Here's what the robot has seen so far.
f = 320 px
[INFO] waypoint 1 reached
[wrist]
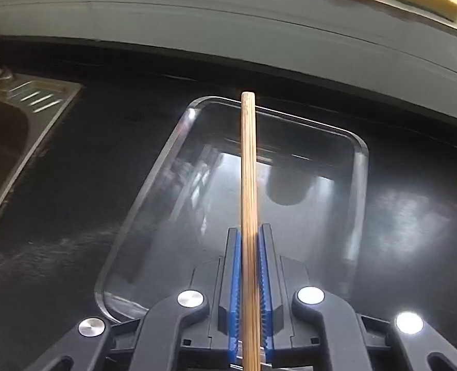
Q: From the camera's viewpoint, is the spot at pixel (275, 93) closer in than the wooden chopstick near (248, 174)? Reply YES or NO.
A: NO
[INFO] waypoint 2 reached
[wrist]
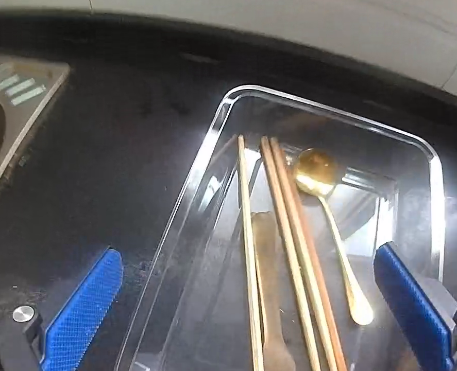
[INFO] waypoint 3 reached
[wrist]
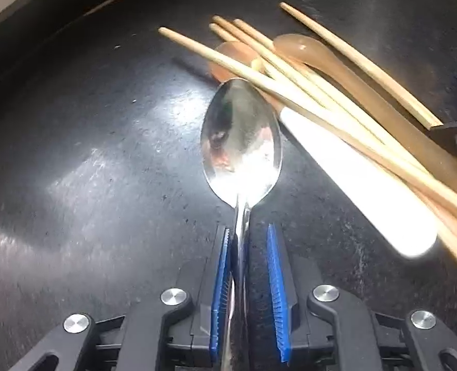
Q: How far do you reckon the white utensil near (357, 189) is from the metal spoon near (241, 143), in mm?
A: approx. 55 mm
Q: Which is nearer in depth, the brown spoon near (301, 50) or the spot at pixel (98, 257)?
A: the spot at pixel (98, 257)
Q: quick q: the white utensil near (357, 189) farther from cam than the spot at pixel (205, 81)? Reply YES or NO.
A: NO
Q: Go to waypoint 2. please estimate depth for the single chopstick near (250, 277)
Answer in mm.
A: approx. 234 mm
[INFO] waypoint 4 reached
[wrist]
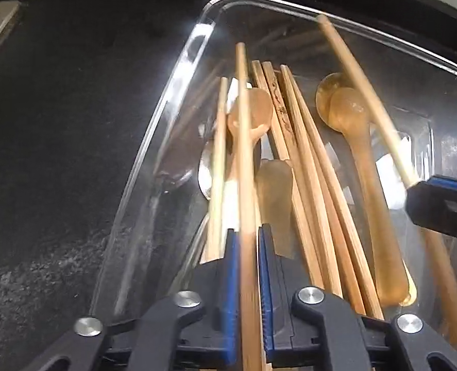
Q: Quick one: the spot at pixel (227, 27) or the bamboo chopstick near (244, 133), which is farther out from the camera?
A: the spot at pixel (227, 27)
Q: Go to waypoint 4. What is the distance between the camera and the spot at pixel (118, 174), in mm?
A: approx. 189 mm
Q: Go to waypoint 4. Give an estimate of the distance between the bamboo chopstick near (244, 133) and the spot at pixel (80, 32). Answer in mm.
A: approx. 180 mm
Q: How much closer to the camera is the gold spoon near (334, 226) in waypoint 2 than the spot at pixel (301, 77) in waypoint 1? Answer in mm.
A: 146 mm
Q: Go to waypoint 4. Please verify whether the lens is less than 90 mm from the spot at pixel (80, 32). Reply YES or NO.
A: NO
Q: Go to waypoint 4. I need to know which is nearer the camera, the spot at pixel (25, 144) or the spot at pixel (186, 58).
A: the spot at pixel (186, 58)
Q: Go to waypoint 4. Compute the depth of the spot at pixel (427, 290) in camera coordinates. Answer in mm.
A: approx. 173 mm
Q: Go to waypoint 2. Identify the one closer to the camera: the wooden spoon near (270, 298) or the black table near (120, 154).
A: the wooden spoon
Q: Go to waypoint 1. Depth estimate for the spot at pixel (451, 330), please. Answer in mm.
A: approx. 265 mm
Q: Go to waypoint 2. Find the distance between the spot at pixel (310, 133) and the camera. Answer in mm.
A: approx. 287 mm
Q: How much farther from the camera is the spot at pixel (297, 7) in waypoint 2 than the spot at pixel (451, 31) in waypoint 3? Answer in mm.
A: 108 mm
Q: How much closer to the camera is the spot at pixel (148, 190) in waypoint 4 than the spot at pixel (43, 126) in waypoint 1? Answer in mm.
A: 261 mm
